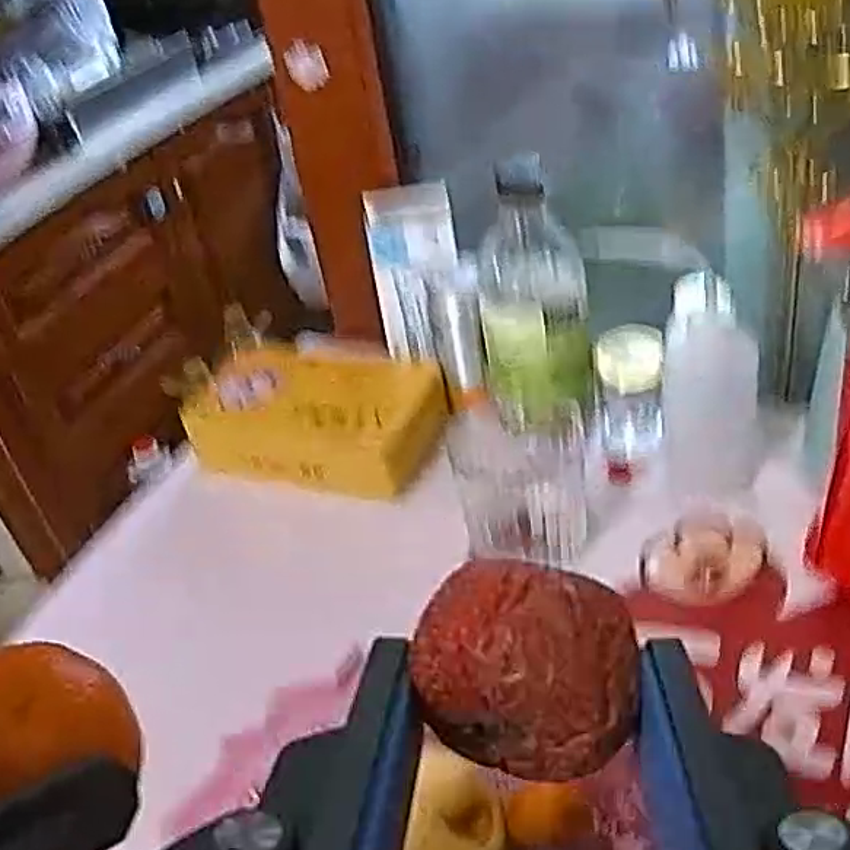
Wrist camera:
How wide is the wrinkled dark-red fruit at (518, 653), for grasping purposes?
1: 2.8cm
2: 0.6cm
3: 1.3cm
4: 0.3cm
=> 1
What's the straight distance from the wrinkled dark-red fruit at (518, 653) over to the yellow box at (340, 423)?
1: 114.0cm
2: 11.3cm
3: 24.4cm
4: 52.7cm
=> 4
